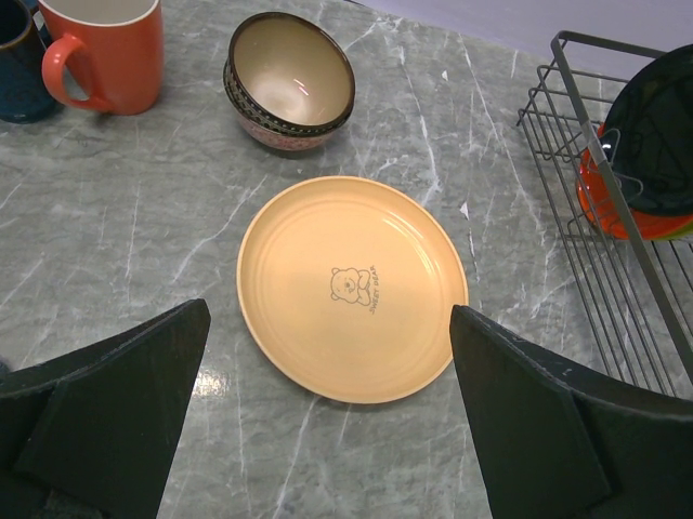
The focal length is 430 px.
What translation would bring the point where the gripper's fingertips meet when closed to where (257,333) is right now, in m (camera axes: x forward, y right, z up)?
(0.167, -0.060, -0.035)

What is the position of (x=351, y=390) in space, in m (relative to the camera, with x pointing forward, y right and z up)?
(0.325, 0.005, -0.099)

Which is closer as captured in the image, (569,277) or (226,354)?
(226,354)

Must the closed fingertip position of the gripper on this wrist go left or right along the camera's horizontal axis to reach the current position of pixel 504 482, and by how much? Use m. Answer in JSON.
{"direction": "right", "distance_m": 0.043}

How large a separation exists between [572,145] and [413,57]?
0.236m

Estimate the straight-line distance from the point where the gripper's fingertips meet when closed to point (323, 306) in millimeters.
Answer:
209

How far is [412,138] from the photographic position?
469 mm

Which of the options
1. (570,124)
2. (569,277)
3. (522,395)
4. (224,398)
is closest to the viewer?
(522,395)

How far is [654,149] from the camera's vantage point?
406mm

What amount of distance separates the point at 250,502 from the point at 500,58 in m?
0.601

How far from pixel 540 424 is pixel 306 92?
388 mm

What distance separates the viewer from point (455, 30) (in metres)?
0.575

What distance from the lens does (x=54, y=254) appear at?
316 millimetres

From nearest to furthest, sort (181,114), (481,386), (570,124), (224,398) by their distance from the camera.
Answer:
1. (481,386)
2. (224,398)
3. (181,114)
4. (570,124)

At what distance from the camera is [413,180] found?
0.446m

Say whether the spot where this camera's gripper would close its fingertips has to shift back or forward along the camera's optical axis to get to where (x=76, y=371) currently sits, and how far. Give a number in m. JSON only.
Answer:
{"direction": "back", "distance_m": 0.065}

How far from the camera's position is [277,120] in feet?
1.119

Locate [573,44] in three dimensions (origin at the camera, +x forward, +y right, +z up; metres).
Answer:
(0.603, 0.329, 0.313)

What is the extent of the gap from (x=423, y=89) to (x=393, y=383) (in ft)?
1.161

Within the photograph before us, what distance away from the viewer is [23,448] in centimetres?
6.6

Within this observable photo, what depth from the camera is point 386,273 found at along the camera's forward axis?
0.384 metres

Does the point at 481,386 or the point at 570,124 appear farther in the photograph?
the point at 570,124

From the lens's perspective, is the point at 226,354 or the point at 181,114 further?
the point at 181,114

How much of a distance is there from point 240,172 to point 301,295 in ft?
0.429

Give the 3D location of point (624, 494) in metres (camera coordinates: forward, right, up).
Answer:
(0.061, 0.040, -0.034)

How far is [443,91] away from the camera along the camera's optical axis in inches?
20.32

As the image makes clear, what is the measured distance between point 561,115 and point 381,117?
273 mm
